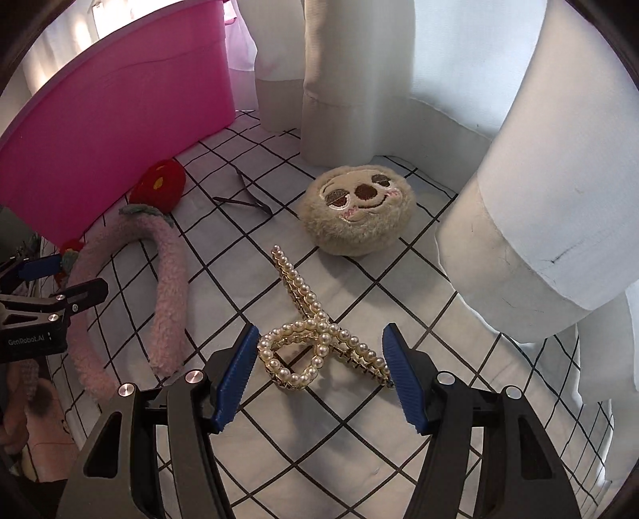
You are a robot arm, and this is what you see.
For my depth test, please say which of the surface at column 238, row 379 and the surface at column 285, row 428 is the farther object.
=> The surface at column 285, row 428
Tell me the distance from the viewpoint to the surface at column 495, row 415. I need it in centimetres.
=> Around 5.6 cm
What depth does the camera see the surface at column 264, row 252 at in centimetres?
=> Around 17.1 cm
